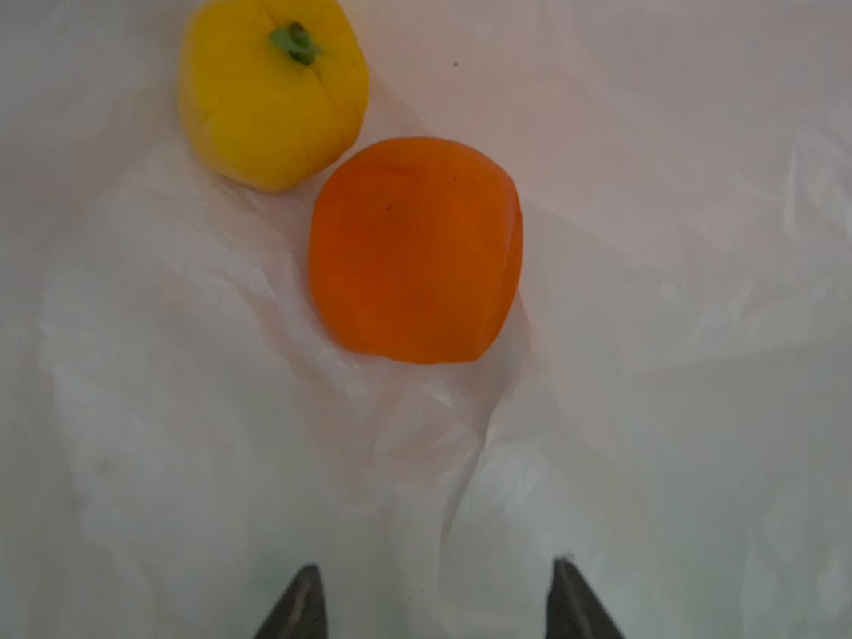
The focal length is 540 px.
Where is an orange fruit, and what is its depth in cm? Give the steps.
Location: (416, 213)
Edges: (310, 236), (521, 263)
Size in the image = sqrt((521 - 310)**2 + (263 - 236)**2) = 213 px
Physical size ~ 7.1 cm
Depth = focal length * physical size / size in the image = 540 * 7.1 / 213 = 18.0 cm
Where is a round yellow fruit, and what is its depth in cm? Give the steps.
Location: (273, 67)
Edges: (186, 131), (353, 34)
Size in the image = sqrt((353 - 186)**2 + (131 - 34)**2) = 193 px
Physical size ~ 6.5 cm
Depth = focal length * physical size / size in the image = 540 * 6.5 / 193 = 18.2 cm
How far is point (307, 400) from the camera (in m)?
0.177
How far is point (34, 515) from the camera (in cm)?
13.2
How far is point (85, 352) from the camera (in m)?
0.152
